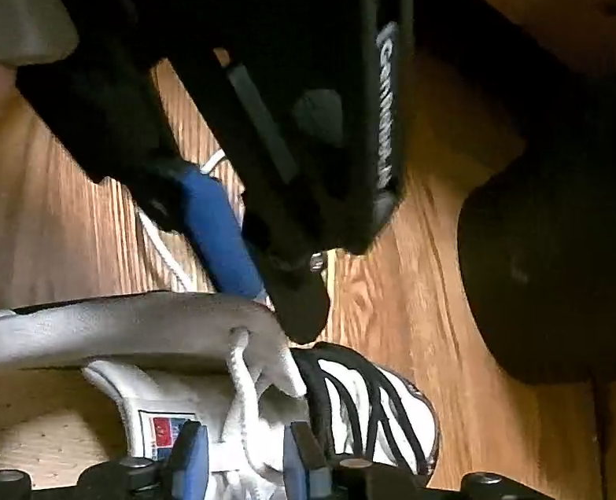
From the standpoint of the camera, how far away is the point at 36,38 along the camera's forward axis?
9.6cm

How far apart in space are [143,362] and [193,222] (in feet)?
0.162

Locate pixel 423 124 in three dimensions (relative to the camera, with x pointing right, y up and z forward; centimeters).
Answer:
(10.3, 11.2, 50.7)

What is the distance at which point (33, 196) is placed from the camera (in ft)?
0.832

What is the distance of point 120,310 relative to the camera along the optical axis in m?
0.171

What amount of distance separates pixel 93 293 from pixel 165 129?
0.129 metres

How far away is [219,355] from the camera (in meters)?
0.185

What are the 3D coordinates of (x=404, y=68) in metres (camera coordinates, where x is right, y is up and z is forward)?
(0.018, 0.033, 0.104)

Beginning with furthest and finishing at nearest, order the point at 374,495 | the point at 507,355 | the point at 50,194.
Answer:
the point at 507,355 > the point at 50,194 > the point at 374,495

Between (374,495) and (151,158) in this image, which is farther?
(151,158)

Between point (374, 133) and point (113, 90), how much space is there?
6.9cm

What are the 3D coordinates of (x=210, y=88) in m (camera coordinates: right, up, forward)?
(-0.019, 0.034, 0.117)

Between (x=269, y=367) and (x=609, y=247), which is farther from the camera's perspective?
(x=609, y=247)

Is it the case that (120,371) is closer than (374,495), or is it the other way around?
(374,495)

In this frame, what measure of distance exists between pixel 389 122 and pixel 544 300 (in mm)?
341

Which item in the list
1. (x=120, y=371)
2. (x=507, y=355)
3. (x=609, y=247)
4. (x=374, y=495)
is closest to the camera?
(x=374, y=495)

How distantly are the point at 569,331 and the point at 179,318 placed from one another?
0.325 metres

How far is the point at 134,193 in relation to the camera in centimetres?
16.5

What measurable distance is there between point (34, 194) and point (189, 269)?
8.8 cm

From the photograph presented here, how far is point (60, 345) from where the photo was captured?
16.0cm

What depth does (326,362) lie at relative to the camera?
24.4 centimetres

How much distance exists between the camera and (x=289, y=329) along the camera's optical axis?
174 mm

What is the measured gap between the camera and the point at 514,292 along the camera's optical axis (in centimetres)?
42.2
